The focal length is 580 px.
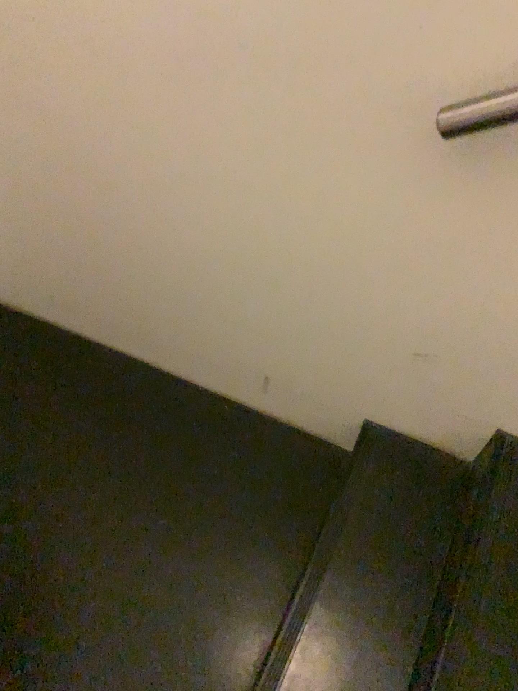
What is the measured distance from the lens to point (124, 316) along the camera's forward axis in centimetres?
161

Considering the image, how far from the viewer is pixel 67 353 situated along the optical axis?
1.78 m

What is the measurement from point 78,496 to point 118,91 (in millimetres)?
985

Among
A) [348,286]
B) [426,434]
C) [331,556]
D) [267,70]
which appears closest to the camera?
[267,70]

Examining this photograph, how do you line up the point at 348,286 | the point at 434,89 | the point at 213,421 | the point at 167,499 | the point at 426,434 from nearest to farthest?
the point at 434,89 → the point at 348,286 → the point at 426,434 → the point at 167,499 → the point at 213,421

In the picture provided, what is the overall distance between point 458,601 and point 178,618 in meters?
0.63

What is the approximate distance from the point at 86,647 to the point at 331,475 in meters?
0.70

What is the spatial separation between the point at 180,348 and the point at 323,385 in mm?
427

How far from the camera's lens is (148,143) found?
1.10 metres

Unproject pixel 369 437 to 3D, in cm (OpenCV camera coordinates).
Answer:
(28, 25, 144)

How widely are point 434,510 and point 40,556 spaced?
933 millimetres

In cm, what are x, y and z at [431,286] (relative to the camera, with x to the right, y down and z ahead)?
(31, -9, 105)

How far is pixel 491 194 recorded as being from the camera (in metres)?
0.87

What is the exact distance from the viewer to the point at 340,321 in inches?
48.4

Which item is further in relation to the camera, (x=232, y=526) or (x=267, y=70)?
(x=232, y=526)

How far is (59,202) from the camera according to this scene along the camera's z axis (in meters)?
1.38

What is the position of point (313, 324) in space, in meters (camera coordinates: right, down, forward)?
(0.12, -0.03, 1.28)

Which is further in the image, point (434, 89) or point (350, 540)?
point (350, 540)

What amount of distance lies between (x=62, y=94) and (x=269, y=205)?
458 mm

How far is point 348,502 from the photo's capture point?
1.31 meters

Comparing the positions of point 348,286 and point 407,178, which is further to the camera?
point 348,286

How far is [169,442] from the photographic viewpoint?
159cm

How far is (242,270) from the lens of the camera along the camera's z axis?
4.10ft
